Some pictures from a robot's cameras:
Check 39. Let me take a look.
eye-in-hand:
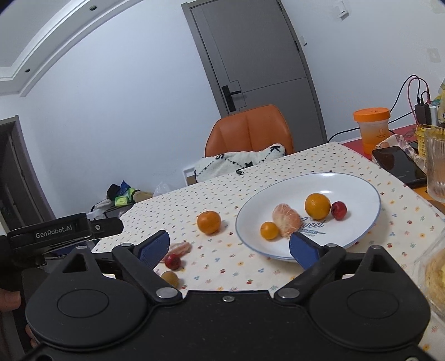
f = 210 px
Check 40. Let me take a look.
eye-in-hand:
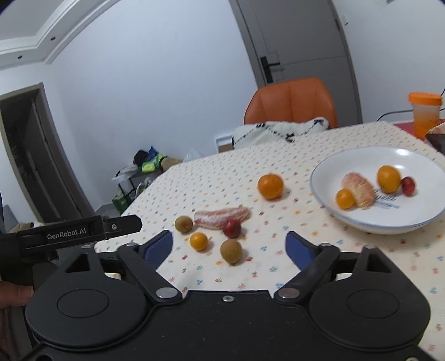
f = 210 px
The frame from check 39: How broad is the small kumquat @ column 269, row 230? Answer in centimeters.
2.5 cm
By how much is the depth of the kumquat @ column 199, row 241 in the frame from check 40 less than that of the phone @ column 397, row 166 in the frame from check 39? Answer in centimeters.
4.2 cm
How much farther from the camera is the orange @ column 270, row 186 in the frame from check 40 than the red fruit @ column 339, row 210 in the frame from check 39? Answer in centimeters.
5.3 cm
